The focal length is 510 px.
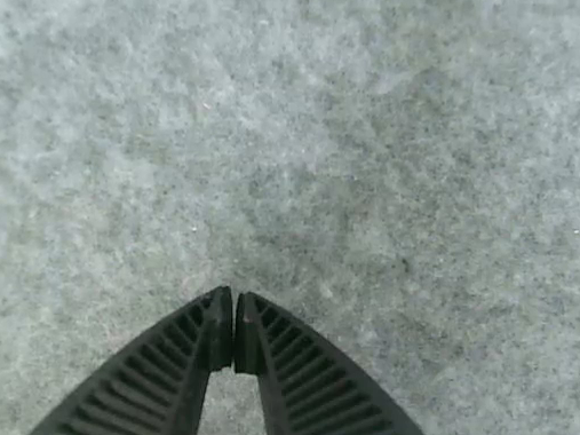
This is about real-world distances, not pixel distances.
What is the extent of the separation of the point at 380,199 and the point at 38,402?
10.6 centimetres

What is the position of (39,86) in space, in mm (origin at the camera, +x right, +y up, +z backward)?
(-64, 33, -130)

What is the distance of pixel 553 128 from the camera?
153 millimetres

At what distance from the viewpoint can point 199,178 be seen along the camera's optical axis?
137 mm

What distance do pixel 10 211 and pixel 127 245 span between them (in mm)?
30

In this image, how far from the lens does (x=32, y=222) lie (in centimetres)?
13.1

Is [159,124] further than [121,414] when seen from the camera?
Yes

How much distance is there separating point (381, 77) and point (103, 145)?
77 millimetres

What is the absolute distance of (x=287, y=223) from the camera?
0.141 metres

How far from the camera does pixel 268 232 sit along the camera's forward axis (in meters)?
0.140

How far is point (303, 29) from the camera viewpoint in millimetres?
140

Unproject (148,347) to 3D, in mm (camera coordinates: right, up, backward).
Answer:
(-28, -26, -101)

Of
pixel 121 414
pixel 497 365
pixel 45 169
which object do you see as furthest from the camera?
pixel 497 365

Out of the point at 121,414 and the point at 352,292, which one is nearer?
the point at 121,414

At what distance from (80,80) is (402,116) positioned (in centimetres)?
8.6

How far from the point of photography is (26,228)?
13.1 centimetres

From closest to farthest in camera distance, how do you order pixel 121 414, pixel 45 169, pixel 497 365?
1. pixel 121 414
2. pixel 45 169
3. pixel 497 365

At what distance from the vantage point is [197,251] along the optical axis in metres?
0.138

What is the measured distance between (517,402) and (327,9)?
4.93 inches

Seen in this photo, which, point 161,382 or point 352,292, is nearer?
point 161,382

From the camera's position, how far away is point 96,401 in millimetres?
86

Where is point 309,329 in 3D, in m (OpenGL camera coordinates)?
(0.004, -0.024, -0.111)

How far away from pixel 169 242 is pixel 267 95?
4.7 cm
